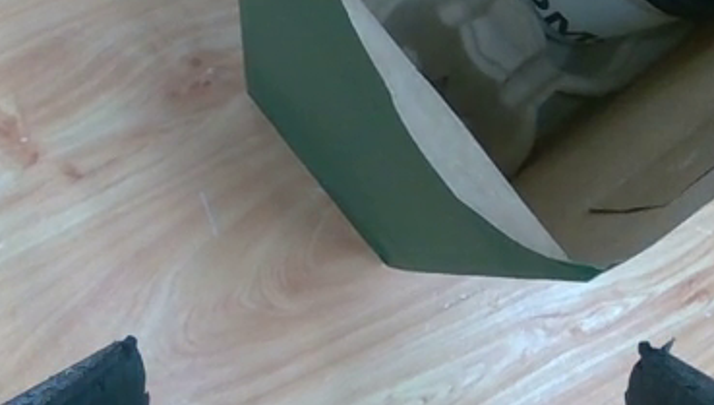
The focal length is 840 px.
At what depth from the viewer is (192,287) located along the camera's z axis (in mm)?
408

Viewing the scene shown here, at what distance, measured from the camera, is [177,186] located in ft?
1.343

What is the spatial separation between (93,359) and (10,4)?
320 millimetres

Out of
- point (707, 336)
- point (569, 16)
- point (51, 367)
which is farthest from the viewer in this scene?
point (707, 336)

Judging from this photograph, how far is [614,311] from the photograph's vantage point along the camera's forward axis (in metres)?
0.435

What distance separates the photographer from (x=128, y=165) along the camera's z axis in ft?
1.336

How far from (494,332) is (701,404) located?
31.7 cm

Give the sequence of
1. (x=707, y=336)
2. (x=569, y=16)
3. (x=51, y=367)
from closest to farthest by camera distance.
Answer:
(x=569, y=16)
(x=51, y=367)
(x=707, y=336)

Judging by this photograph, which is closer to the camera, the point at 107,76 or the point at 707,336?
the point at 107,76

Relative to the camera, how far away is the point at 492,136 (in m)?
0.395

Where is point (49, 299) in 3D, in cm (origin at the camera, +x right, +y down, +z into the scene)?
(-14.5, 4.6, 39.9)

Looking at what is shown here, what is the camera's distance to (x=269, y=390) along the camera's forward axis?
0.410 metres

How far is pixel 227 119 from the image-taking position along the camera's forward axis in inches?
16.31

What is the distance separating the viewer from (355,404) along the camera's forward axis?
1.361ft

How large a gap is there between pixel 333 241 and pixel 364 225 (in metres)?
0.035

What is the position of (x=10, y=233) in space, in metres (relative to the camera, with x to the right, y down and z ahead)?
(-0.162, 0.015, 0.399)

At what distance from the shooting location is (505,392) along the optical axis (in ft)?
1.394

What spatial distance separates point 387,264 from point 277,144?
80mm

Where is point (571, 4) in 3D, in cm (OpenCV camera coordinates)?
(9.3, -8.5, 36.5)

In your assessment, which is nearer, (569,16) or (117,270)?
(569,16)

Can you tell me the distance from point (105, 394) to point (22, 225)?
0.300m
